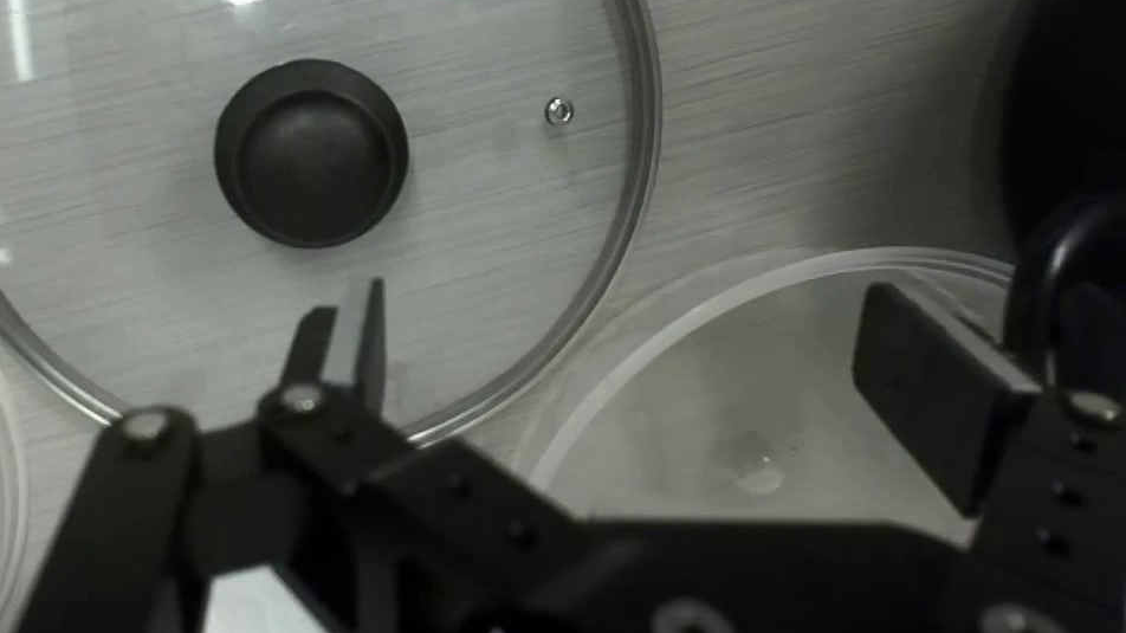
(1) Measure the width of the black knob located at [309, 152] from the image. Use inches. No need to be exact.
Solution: About 2 in, judging by the image.
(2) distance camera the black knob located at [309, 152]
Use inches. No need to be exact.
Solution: The black knob located at [309, 152] sits about 10 in away.
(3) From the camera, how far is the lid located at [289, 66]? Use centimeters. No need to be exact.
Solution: Estimated at 25 cm.
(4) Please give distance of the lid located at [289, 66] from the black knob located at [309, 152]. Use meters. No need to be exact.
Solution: Estimated: 0.03 m.
